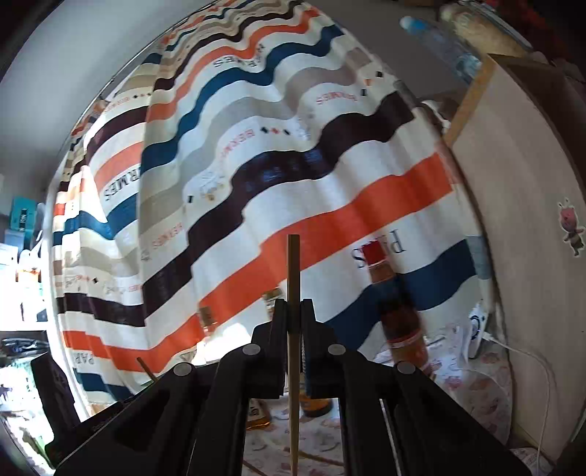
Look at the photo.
The distance of the surface at (x=149, y=140) from the surface at (x=275, y=91) is about 336 mm.
By my estimate, the surface at (x=149, y=140) is 440 mm from the camera.
The z-distance from the camera to the surface at (x=275, y=91) is 416 mm.
Straight-line distance, the surface at (x=377, y=303) to the surface at (x=287, y=174): 254 mm.
The surface at (x=164, y=156) appears at a camera distance of 462 mm.
The surface at (x=287, y=174) is at a depth of 347 mm.
Checking the surface at (x=142, y=191) against the surface at (x=377, y=303), the farther from the camera turns out to be the surface at (x=142, y=191).
Looking through the camera, the surface at (x=419, y=161) is about 291 mm away.
